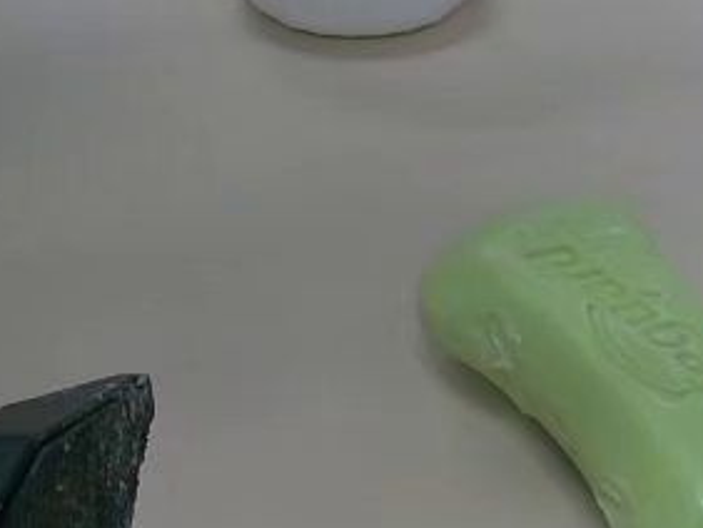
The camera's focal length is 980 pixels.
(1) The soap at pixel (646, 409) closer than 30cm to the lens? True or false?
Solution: true
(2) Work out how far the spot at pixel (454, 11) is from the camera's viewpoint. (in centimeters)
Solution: roughly 27.9cm
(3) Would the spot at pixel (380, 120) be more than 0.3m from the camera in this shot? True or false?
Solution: false
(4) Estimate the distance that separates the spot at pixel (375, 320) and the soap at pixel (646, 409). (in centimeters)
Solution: roughly 6.2cm
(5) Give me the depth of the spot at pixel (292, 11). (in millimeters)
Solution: roughly 258mm
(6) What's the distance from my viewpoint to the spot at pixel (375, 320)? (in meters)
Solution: roughly 0.195m
